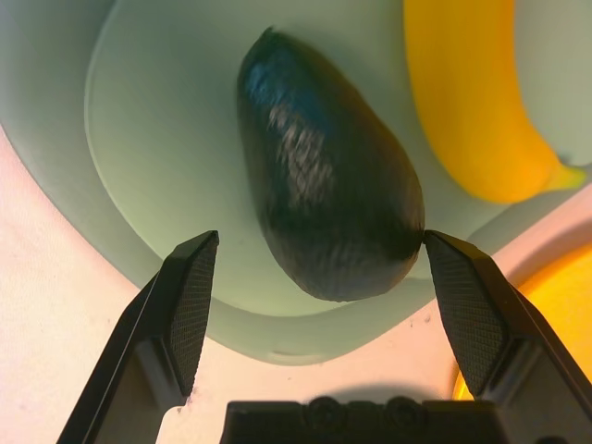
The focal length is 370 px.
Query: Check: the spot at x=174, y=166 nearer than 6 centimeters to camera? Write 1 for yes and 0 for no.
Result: 0
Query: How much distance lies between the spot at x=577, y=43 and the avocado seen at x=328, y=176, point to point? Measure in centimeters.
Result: 13.8 centimeters
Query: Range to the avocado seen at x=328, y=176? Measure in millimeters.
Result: 107 millimeters
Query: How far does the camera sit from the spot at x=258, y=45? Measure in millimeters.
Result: 133 millimeters
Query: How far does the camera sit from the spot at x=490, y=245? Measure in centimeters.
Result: 18.7 centimeters
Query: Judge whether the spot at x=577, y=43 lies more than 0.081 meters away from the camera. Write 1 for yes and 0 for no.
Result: 1
